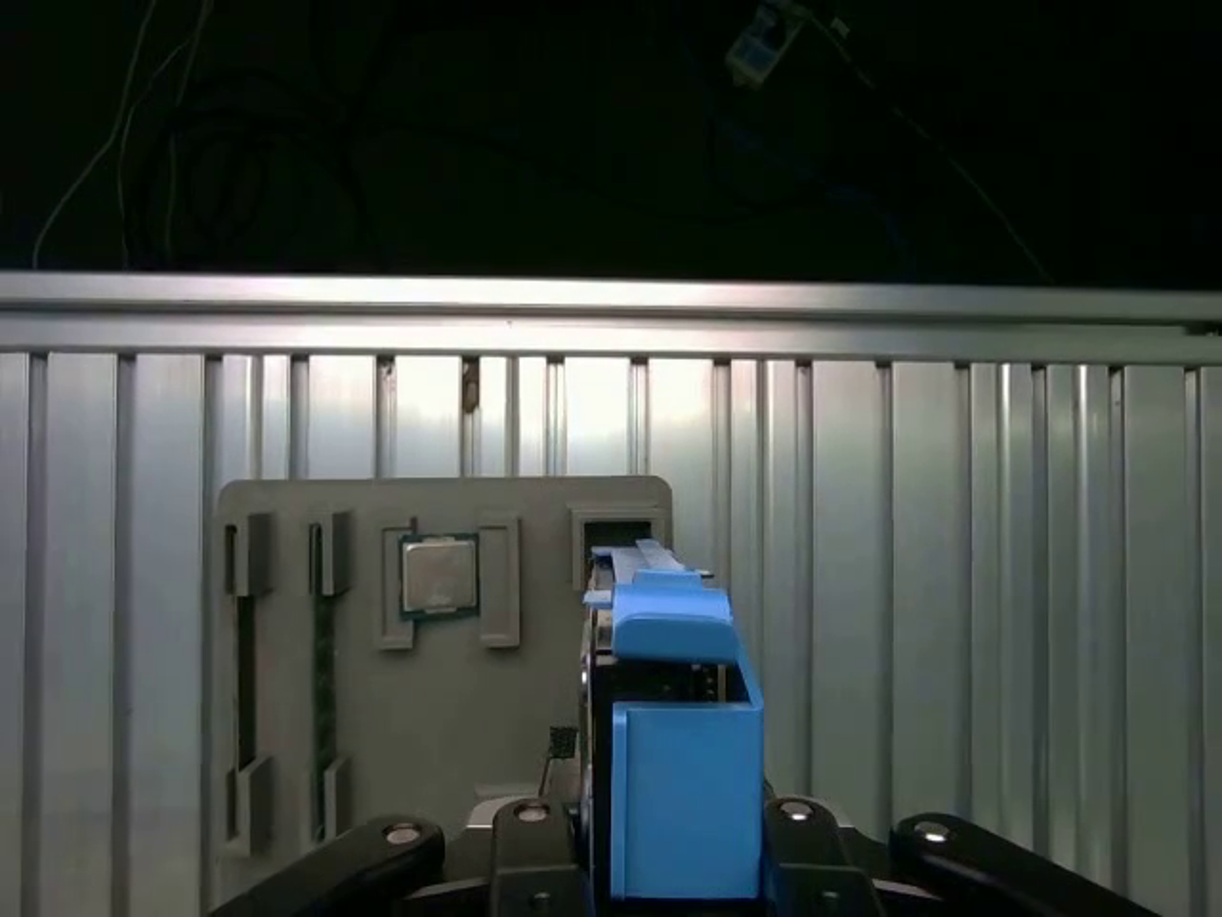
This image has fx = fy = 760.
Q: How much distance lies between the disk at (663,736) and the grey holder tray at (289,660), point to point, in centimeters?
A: Roughly 28.7 centimeters in a straight line.
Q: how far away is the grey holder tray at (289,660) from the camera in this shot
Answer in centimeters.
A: Close to 34.2 centimeters.
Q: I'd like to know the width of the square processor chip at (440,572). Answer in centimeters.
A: Best guess: 3.3 centimeters.
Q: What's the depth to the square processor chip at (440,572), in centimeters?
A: 33.8 centimeters.
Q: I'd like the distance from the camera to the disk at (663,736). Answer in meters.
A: Estimated at 0.104 meters.
